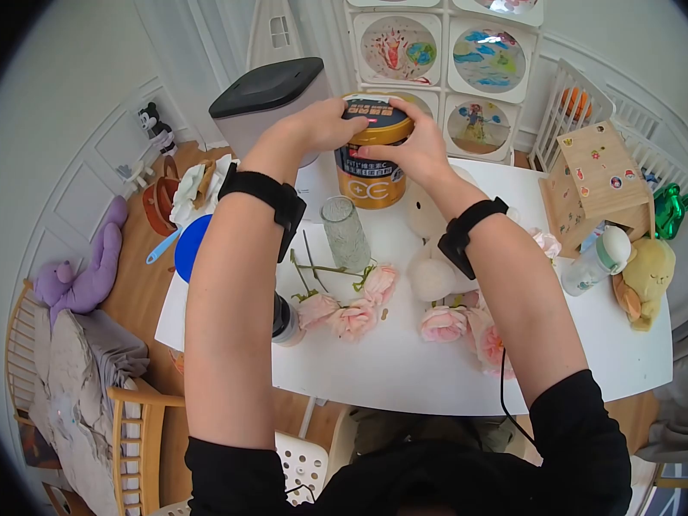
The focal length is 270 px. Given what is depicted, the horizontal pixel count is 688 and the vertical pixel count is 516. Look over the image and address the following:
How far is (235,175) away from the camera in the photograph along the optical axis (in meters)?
0.184

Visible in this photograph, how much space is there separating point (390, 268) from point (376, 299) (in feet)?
0.193

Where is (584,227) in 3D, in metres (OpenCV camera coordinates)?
(0.465, -0.062, 0.353)

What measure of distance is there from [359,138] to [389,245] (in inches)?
9.62

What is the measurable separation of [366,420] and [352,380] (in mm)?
222

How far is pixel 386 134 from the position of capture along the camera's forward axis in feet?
1.056

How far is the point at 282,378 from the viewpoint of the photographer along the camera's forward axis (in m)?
0.441

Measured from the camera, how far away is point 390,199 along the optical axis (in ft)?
1.507

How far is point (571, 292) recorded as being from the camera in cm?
38.3

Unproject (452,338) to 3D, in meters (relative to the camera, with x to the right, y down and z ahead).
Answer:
(0.184, 0.139, 0.409)

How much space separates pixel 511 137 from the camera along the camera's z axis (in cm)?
125.3

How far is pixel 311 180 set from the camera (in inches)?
19.07

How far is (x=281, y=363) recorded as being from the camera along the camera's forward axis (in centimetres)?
45.5

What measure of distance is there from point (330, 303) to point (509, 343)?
0.973 ft

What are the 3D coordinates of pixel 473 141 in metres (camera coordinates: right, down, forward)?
(0.830, -0.766, 1.454)

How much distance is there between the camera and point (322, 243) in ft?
1.851
